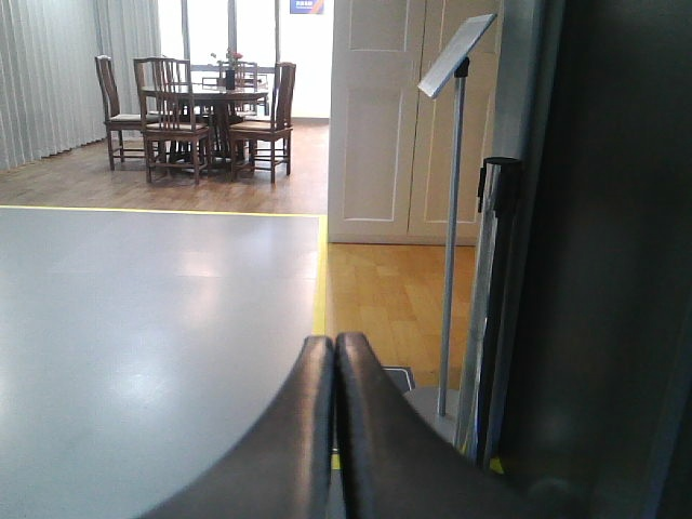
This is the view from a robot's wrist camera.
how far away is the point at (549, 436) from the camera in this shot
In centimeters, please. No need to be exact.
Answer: Roughly 112 cm from the viewpoint.
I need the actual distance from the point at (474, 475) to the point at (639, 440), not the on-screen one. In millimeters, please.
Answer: roughly 824 mm
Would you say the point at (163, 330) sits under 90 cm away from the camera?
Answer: No.
